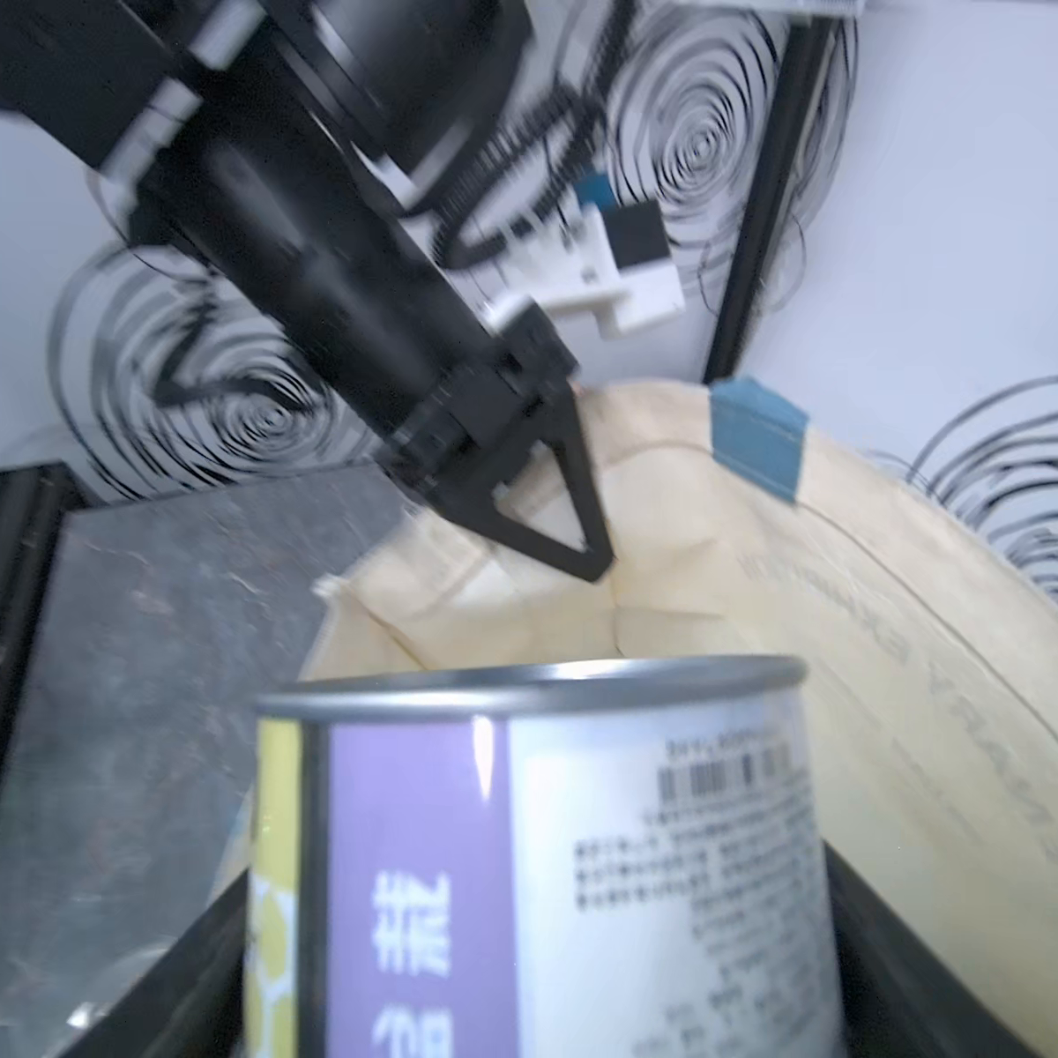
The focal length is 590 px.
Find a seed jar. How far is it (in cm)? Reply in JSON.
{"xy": [546, 844], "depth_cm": 5.6}
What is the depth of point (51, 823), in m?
0.335
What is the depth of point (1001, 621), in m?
0.171
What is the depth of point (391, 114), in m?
0.175
